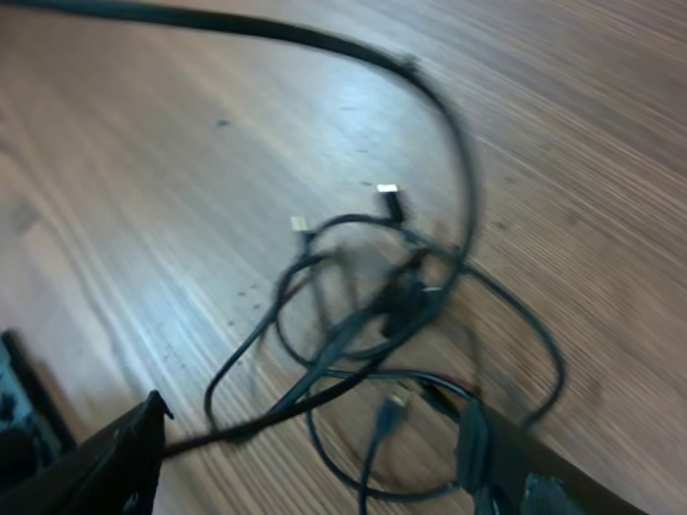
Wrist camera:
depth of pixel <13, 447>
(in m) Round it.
Close to 0.41 m.
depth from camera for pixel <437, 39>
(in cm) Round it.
That's 35 cm.
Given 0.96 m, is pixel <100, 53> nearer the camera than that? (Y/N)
Y
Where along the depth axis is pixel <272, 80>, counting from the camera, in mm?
I'd say 403 mm.
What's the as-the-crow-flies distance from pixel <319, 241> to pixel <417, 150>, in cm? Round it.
~10 cm
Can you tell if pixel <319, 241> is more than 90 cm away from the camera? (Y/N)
N
